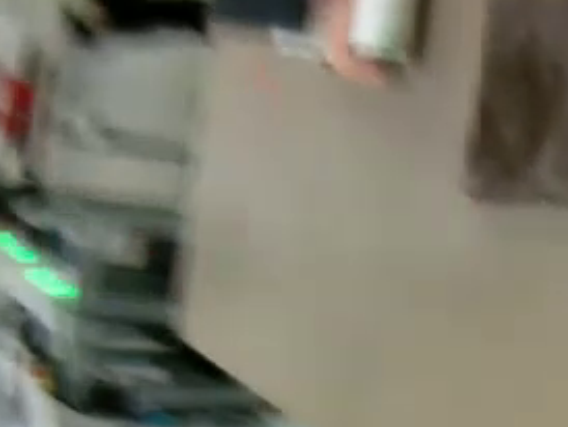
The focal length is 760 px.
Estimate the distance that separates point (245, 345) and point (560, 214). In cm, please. Roughly 47.4 centimetres.
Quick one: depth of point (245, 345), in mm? Around 861 millimetres.
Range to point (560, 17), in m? The camera is 0.470 metres from point (560, 17).
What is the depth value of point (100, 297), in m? Roughly 2.280 metres from the viewpoint.
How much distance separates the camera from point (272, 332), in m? Depth: 0.808 metres.
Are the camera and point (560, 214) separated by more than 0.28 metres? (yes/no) Yes
